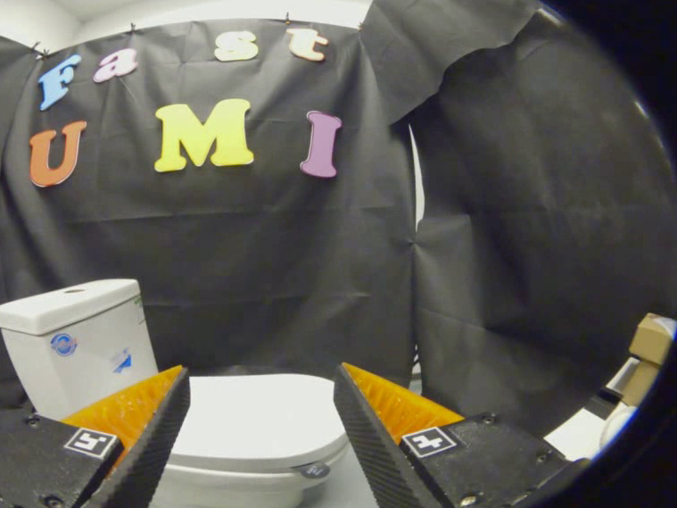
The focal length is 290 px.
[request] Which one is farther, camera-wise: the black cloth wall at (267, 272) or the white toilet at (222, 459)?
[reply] black cloth wall
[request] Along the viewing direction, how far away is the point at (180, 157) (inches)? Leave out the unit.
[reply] 35.6
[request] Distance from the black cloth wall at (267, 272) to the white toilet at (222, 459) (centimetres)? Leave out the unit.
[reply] 84.9
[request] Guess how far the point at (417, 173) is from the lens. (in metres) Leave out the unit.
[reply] 1.028
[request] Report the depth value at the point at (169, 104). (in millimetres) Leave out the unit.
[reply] 847
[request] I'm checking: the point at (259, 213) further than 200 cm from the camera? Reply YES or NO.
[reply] NO.
